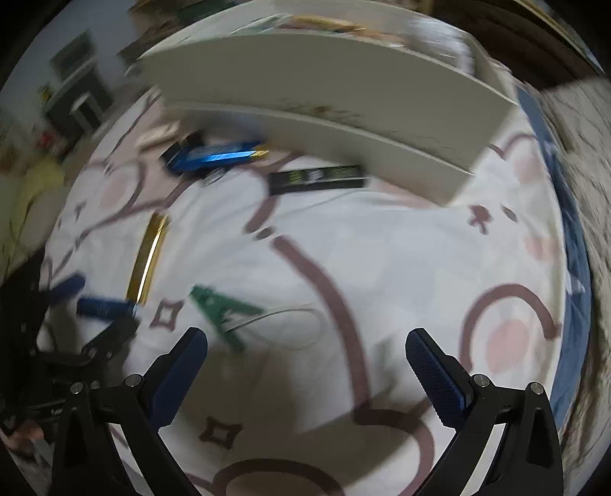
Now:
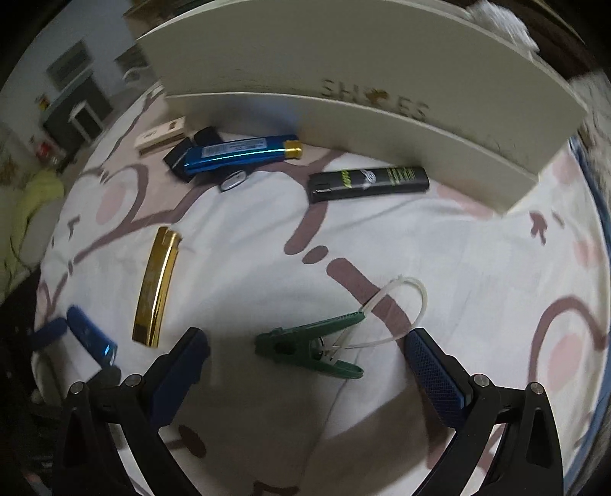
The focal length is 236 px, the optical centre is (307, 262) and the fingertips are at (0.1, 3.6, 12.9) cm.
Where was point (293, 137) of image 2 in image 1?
[261, 142]
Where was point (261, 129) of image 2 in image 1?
[239, 134]
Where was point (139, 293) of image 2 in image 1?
[135, 263]
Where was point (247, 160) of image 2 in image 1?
[223, 162]
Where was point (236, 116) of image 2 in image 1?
[220, 123]
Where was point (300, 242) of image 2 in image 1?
[256, 224]
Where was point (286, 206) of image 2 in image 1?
[250, 197]
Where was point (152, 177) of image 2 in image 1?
[150, 172]
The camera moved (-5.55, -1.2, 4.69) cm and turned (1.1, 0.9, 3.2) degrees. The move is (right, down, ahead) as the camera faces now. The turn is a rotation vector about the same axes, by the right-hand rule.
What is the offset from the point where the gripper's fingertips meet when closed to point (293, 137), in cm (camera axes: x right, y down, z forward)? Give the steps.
In image 1: (261, 142)
Lens distortion: too large to triangulate
Depth by eye ≈ 15.3 cm
Right of the camera ≈ -1.0 cm
Down from the camera ≈ -9.0 cm
From the fingertips = (right, down, depth) - fingertips = (-1.0, -9.0, 15.3) - (0.1, 3.6, 12.9) = (-1.1, -12.6, 2.4) cm
If I closed now, would that point be between the fingertips? no
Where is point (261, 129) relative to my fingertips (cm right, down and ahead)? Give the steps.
In image 1: (239, 134)
Lens distortion: too large to triangulate
Depth by eye ≈ 15.7 cm
Right of the camera ≈ -3.5 cm
Down from the camera ≈ -10.1 cm
From the fingertips = (right, down, depth) - fingertips = (-3.5, -10.1, 15.7) - (0.1, 3.6, 12.9) = (-3.6, -13.7, 2.8) cm
If I closed now, would that point be between the fingertips? no
